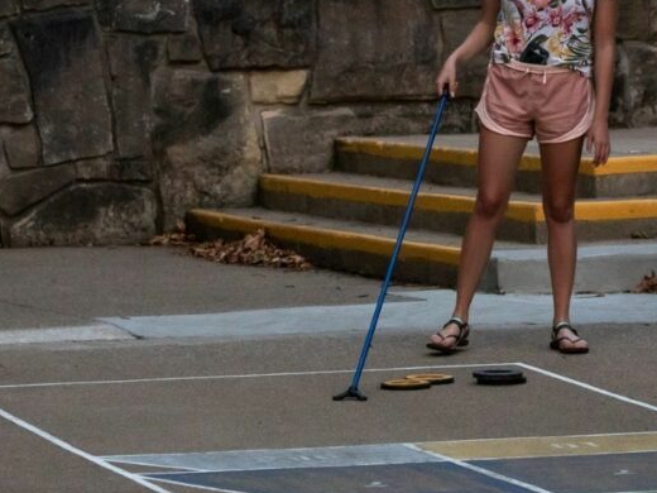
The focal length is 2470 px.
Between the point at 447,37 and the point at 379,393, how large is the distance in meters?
5.22

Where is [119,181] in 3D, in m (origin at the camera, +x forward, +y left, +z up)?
(12.91, 1.08, 0.34)

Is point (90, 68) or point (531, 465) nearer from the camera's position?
point (531, 465)

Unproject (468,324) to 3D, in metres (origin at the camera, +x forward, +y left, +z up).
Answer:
(9.32, -0.53, -0.29)

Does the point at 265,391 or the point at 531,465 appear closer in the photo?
the point at 531,465

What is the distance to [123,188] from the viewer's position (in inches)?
509

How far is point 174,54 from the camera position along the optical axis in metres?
12.9

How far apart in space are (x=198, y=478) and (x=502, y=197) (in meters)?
2.49

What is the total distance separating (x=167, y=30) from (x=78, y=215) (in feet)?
3.47

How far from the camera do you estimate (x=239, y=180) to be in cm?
1319

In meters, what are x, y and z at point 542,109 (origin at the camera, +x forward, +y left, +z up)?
(9.09, -0.79, 0.51)

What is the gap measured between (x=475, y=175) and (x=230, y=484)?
17.7 feet

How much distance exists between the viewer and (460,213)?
11702 mm

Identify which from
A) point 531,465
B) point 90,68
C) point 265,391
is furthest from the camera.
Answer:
point 90,68

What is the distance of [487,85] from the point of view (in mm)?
9292

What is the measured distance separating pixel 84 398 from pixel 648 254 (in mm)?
3346

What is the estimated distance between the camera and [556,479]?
6959 millimetres

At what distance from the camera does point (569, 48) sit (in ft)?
29.9

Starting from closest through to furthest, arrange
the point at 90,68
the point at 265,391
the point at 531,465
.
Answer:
the point at 531,465 → the point at 265,391 → the point at 90,68

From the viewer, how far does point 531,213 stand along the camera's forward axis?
11.2 metres

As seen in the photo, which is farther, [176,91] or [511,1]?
[176,91]

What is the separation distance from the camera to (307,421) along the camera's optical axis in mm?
7950

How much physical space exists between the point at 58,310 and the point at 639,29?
4.28 meters
